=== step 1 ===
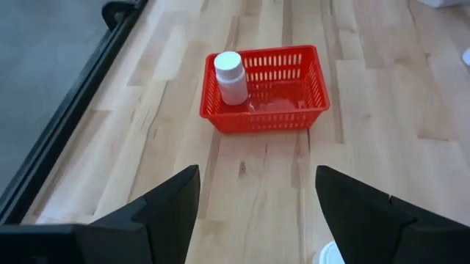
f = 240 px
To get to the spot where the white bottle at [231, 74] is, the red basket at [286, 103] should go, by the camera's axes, 8 cm left, 3 cm up and 5 cm back.
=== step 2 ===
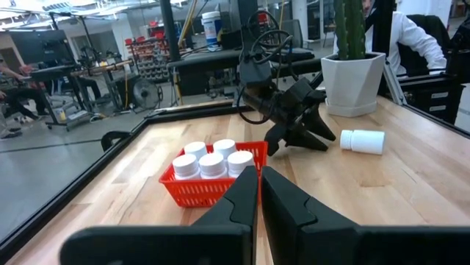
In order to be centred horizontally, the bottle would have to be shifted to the left.
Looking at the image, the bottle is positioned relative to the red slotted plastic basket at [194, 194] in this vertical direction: up.
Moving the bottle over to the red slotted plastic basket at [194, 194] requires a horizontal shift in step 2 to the left.
